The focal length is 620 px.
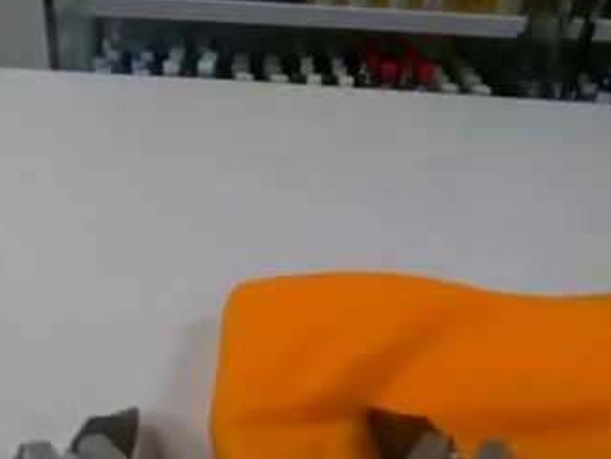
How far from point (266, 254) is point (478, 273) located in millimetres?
118

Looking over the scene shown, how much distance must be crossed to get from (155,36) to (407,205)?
1.18 m

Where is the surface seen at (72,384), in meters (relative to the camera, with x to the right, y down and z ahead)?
(-0.098, 0.065, 0.246)

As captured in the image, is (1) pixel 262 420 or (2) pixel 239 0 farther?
(2) pixel 239 0

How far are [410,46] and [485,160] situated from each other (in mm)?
1039

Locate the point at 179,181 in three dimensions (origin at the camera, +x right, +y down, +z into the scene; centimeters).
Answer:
(-8.5, -3.2, 41.3)

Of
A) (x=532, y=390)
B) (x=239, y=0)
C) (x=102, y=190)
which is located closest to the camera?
(x=532, y=390)

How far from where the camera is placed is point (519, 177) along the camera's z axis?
1.562 ft

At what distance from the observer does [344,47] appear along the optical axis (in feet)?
4.84

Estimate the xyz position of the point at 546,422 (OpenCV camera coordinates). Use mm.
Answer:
(102, 83, 276)

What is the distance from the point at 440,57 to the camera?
1.52m

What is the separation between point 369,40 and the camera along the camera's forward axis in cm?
145.1

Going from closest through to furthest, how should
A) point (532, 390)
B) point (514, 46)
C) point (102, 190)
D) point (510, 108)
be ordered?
point (532, 390), point (102, 190), point (510, 108), point (514, 46)

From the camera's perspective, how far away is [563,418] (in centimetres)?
27.3

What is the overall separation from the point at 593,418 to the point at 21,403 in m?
0.23

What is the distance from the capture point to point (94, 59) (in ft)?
4.38

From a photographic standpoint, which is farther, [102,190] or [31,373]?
[102,190]

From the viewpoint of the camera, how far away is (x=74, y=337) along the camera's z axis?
10.67 inches

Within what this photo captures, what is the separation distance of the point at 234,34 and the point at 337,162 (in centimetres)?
108.2

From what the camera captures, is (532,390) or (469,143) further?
(469,143)

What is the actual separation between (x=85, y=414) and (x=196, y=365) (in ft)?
0.17

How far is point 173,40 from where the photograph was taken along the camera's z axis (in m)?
1.42

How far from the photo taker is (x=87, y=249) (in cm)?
33.3
